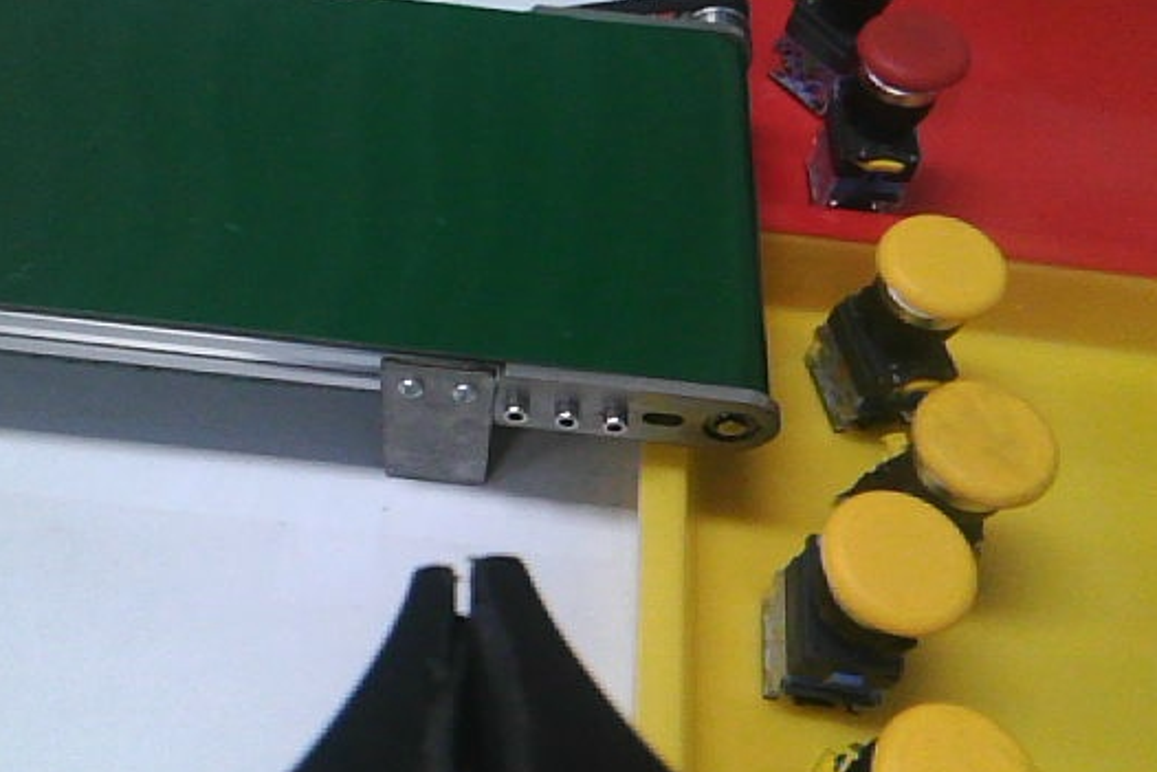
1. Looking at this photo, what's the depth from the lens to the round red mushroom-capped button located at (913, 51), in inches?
Depth: 14.7in.
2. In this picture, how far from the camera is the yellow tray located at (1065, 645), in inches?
It's about 13.4in away.
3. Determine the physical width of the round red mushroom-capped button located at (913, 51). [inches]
Around 1.4in across.
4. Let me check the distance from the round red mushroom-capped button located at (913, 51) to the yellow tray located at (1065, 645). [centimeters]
20.0cm
